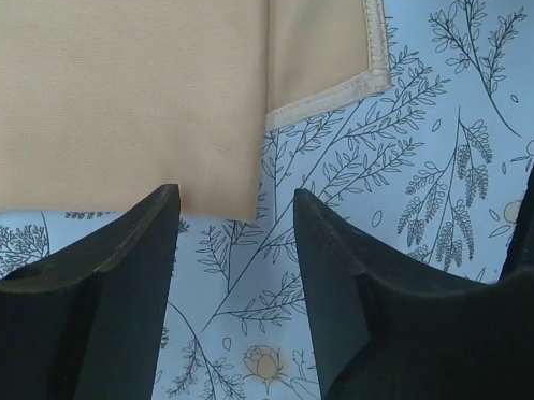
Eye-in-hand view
If each half of the frame held a separate inventory, which half's inventory, left or right, would contain the stitched hem located at x=374, y=80? right
Cropping away the half of the image with the part of the cloth located at x=107, y=39, which half would be kept, left or right? right
With the gripper at the image centre, which of its sides is less likely to bump the stitched hem located at x=374, y=80, left or right? left
